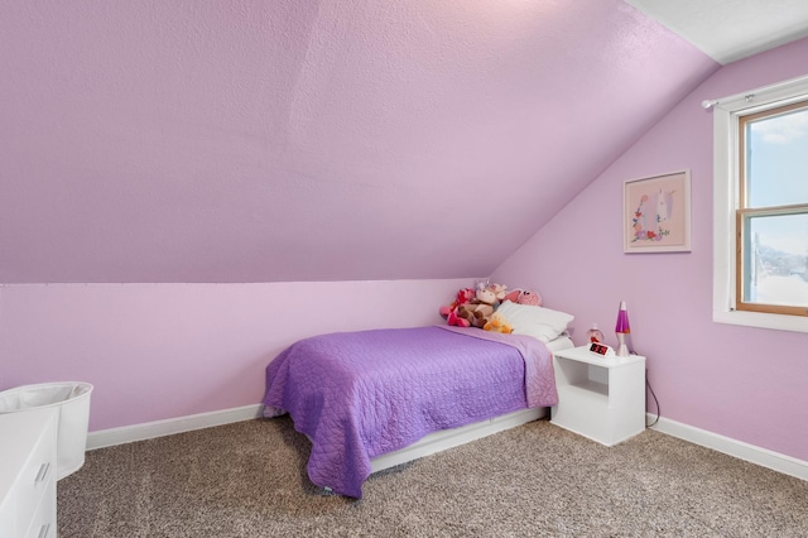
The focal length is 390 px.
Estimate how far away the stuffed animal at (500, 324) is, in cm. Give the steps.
Opposite edges: (492, 314), (512, 333)
Actual size: about 21.7 cm
Size in the image = sqrt((512 - 492)^2 + (333 - 314)^2) = 28 px
Depth = focal length * actual size / size in the image = 390 * 21.7 / 28 = 302.2 cm
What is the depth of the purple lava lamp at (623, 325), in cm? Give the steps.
Opposite edges: (622, 300), (622, 356)
Actual size: about 37.2 cm
Size in the image = 356 - 300 = 56 px
Depth = focal length * actual size / size in the image = 390 * 37.2 / 56 = 259.1 cm
